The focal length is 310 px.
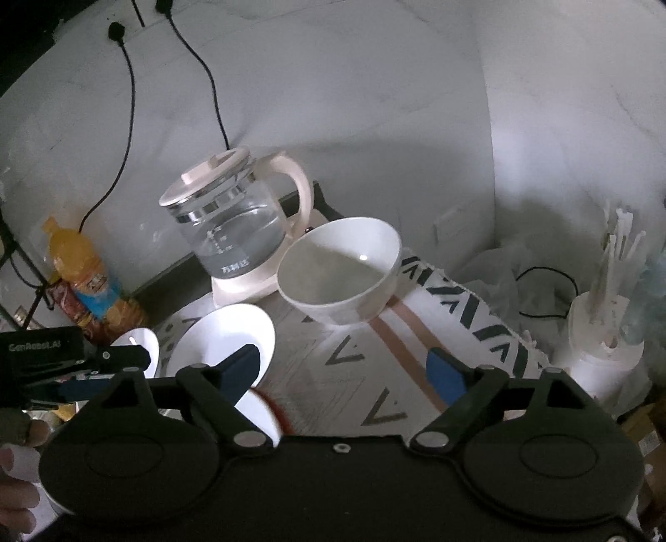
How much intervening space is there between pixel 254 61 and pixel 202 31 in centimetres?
11.9

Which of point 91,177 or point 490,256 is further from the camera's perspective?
point 490,256

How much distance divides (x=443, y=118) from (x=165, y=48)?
2.172ft

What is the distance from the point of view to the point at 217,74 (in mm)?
432

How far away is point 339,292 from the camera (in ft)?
1.432

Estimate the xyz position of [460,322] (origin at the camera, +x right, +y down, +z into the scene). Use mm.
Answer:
(134, 53, 332)

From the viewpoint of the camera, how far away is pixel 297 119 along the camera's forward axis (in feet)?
1.802

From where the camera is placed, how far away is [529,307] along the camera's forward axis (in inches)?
34.02

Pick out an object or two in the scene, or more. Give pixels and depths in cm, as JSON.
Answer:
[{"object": "patterned cloth", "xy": [416, 334], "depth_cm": 34.4}]

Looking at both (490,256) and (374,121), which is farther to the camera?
(490,256)

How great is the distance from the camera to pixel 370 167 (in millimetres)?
683

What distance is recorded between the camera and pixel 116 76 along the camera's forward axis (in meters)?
0.336

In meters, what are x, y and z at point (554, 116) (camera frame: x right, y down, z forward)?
(0.531, -0.399, 0.564)

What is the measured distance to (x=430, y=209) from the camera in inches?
33.03

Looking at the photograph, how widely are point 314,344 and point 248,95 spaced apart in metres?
0.449

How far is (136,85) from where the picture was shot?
366mm

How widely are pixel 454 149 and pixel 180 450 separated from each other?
88.6 cm

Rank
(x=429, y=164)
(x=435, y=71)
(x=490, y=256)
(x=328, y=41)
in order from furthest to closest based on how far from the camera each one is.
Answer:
(x=490, y=256) > (x=429, y=164) > (x=435, y=71) > (x=328, y=41)
